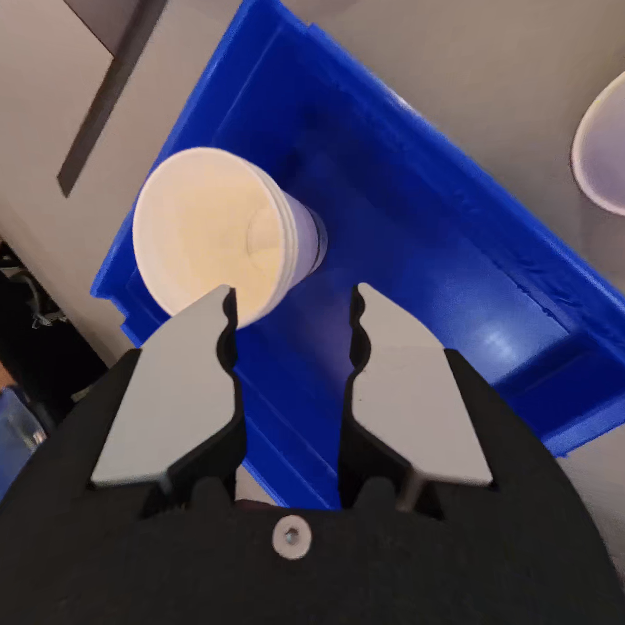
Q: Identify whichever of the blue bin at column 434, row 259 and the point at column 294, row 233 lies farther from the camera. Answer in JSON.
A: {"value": "blue bin at column 434, row 259"}
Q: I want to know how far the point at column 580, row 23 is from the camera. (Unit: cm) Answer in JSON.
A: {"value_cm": 19.5}
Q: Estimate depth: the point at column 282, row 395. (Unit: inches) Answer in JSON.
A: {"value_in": 11.0}
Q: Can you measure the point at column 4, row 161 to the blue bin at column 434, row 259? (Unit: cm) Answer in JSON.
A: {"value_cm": 48.4}
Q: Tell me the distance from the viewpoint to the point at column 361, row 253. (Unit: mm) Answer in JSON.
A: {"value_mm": 262}
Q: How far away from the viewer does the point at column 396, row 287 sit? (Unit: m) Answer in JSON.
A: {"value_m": 0.260}
